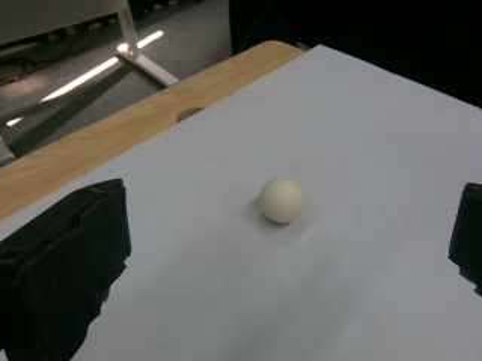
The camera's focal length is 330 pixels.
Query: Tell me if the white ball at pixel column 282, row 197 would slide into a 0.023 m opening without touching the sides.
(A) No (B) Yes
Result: A
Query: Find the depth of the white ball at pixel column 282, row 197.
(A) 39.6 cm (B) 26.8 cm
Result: B
